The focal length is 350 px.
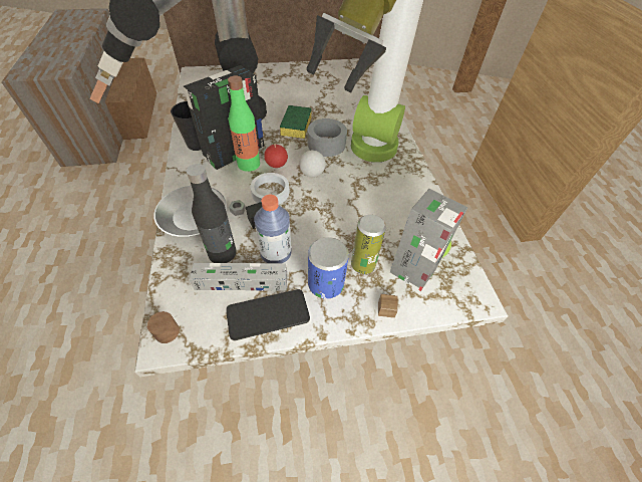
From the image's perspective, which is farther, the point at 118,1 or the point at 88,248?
the point at 88,248

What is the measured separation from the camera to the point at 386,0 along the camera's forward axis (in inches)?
19.02

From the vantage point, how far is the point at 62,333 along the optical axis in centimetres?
134.3

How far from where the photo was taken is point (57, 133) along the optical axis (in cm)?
176.0

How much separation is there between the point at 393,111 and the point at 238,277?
55.2 cm

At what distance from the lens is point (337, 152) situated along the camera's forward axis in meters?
0.971

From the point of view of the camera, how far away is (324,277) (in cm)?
63.6

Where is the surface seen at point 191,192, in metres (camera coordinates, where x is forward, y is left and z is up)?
(0.850, 0.312, 0.117)

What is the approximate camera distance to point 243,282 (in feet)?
2.241

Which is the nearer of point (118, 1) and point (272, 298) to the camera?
point (272, 298)

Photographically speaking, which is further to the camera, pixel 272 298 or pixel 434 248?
pixel 272 298

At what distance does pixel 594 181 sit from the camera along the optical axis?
77.80 inches

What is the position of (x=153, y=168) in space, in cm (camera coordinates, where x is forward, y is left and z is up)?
(193.3, 91.3, 39.7)

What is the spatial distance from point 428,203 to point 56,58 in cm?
196.3

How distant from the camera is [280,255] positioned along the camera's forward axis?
28.57 inches

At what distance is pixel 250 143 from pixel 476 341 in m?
1.124

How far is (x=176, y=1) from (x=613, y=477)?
181.2 centimetres
